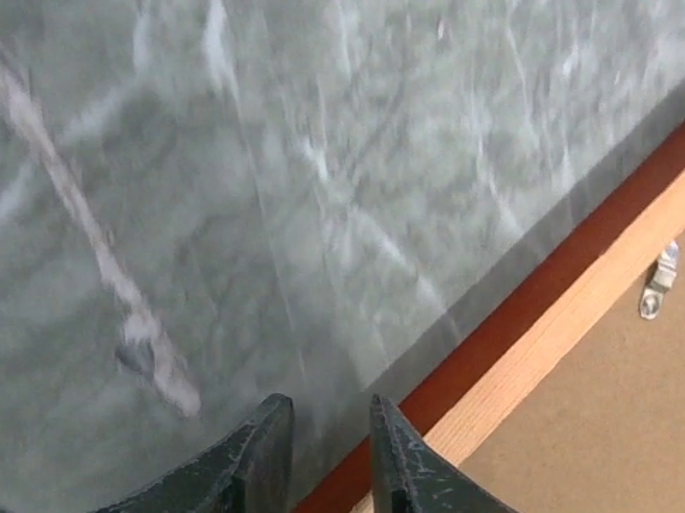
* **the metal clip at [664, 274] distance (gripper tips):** 110 millimetres
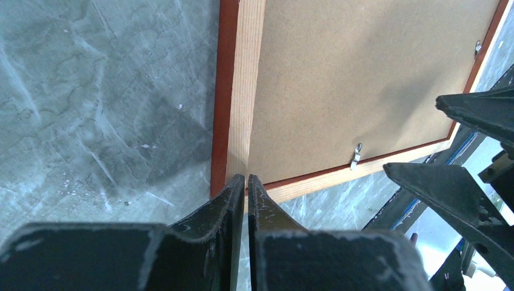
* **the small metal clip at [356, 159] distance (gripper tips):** 116 millimetres
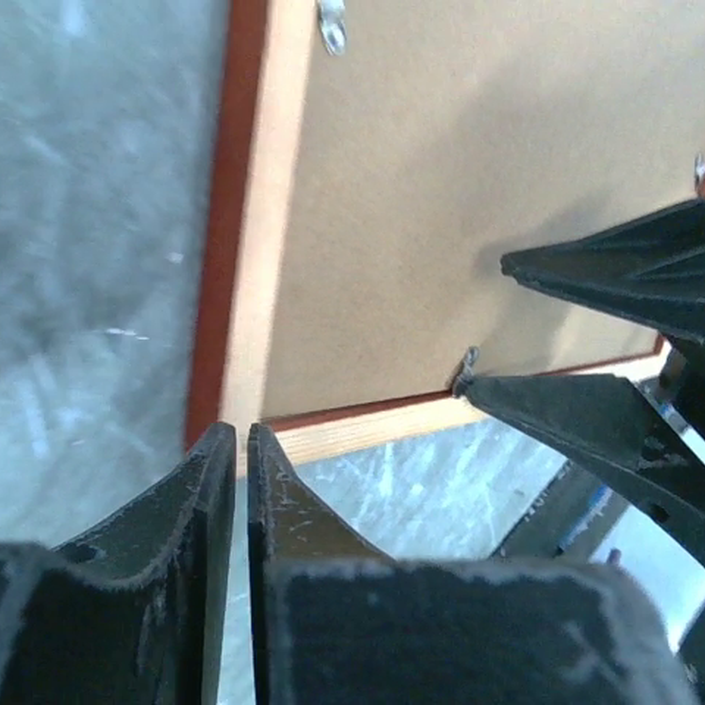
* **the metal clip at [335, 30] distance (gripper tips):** 116 millimetres
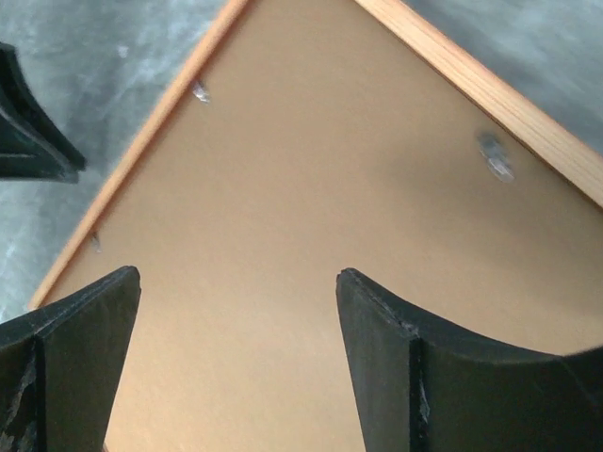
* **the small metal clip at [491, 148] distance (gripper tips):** 155 millimetres
